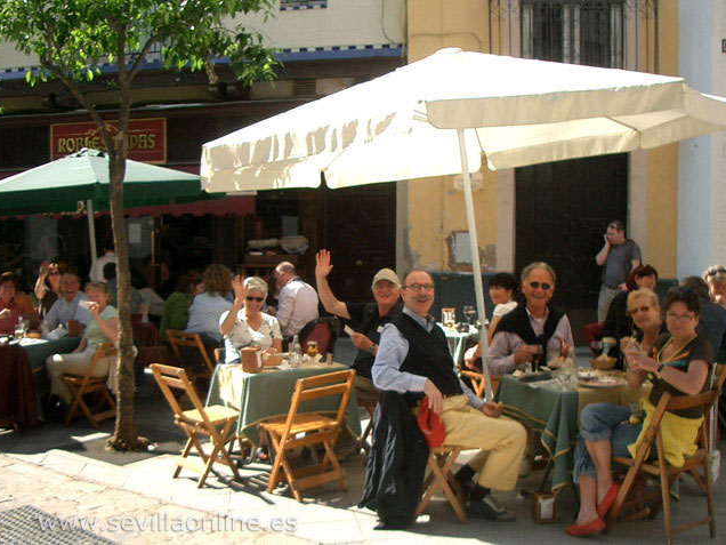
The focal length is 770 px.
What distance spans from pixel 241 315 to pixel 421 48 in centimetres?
631

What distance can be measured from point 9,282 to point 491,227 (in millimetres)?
6360

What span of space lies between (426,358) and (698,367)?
4.94 feet

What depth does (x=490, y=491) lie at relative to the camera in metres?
4.78

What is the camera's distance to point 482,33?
11.1 metres

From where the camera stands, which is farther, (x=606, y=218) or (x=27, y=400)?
(x=606, y=218)

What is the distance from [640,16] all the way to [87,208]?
26.1ft

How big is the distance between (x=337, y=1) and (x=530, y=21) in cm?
291

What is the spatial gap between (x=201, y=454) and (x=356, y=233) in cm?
687

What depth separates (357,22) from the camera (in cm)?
1163

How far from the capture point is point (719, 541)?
4.40 meters

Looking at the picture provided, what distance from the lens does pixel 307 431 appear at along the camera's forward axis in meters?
5.13

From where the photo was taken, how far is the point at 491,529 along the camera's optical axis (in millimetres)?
4532

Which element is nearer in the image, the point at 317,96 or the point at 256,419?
the point at 256,419

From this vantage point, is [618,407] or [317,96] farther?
[317,96]

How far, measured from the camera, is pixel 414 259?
11270 millimetres

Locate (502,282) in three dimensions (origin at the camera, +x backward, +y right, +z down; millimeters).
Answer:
(-6597, 1186, 87)

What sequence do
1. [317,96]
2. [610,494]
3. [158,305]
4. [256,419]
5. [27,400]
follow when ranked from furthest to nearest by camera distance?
[317,96] > [158,305] > [27,400] > [256,419] > [610,494]

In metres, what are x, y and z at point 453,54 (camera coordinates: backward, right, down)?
(-5.45, 0.64, -1.53)

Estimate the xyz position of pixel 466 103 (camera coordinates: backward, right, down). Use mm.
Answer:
(-4167, 554, -907)

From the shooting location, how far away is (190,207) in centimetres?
1004

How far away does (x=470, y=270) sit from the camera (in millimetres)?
11050

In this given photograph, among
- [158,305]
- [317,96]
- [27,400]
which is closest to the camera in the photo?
[27,400]
